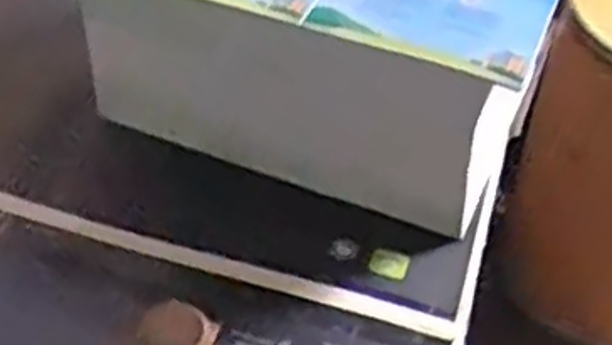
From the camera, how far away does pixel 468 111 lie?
0.65 metres

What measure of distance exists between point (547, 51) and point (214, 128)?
79.4cm

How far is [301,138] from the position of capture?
0.72 metres

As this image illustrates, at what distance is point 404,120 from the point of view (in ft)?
2.21

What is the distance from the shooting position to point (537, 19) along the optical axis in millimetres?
690

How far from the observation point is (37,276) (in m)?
0.66

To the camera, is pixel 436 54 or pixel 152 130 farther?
pixel 152 130

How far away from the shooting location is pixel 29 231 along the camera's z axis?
687mm

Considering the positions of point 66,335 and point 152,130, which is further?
point 152,130

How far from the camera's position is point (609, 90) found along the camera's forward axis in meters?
1.38

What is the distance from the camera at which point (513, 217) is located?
1.78 meters

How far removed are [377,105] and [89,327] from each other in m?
0.24

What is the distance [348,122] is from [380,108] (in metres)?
0.03

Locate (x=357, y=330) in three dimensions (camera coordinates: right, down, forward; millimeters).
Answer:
(34, 104, 644)

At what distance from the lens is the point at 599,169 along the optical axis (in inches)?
61.59

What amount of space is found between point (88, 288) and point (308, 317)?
14.8 centimetres

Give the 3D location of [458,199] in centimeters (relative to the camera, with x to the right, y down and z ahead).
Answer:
(10.9, 1.9, 70.0)

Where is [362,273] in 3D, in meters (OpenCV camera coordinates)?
(0.039, 0.070, 0.677)

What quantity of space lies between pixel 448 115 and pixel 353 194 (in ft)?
0.36

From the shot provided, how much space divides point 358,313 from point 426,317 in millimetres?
45
